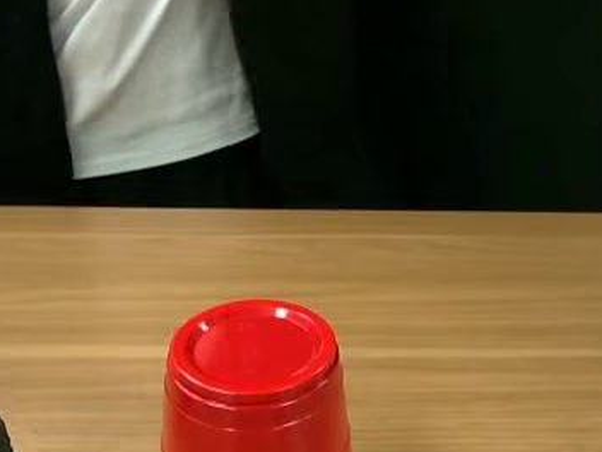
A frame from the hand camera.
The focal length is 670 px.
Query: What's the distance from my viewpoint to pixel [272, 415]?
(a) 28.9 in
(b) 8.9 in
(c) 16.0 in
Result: (b) 8.9 in
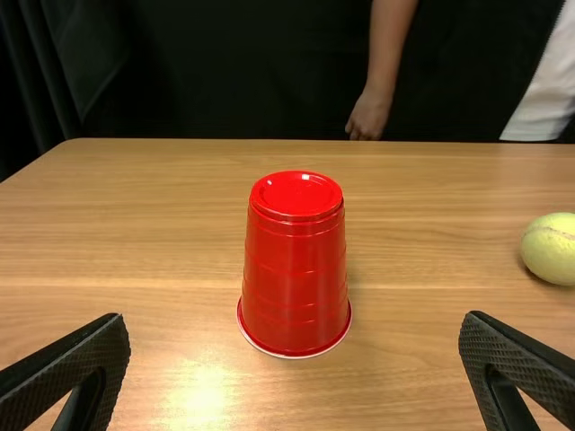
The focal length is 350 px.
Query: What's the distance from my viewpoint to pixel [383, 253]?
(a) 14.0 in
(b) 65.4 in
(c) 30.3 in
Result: (a) 14.0 in
